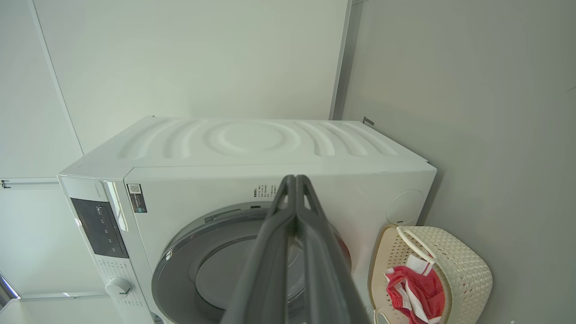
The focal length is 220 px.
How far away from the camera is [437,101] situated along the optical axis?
0.44 m

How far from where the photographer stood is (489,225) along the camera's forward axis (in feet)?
1.14

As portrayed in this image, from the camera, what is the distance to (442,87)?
0.42m

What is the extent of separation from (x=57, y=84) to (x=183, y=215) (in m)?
0.67

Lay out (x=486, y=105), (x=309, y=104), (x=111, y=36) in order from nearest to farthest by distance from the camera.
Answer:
(x=486, y=105) < (x=111, y=36) < (x=309, y=104)

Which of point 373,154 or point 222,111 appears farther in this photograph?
point 222,111

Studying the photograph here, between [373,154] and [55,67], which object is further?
[55,67]

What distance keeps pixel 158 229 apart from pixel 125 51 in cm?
57.2

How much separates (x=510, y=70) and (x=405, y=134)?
0.736 ft

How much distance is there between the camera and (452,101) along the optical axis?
15.84 inches

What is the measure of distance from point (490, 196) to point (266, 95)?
655 mm

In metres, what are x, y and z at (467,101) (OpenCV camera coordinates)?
(0.314, -0.102, 0.374)

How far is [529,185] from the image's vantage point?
0.950 feet

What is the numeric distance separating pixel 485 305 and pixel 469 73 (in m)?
0.39

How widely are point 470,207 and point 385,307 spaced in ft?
0.88

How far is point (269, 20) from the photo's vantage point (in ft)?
2.25

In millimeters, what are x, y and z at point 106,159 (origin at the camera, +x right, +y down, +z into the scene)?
(-302, -1, 366)

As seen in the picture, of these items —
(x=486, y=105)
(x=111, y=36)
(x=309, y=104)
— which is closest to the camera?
(x=486, y=105)

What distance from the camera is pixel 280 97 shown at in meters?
0.79

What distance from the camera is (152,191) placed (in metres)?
0.34

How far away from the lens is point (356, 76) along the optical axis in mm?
717

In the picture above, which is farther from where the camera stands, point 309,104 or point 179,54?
point 309,104

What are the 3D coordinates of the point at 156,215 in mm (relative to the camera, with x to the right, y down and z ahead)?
(-207, 88, 349)
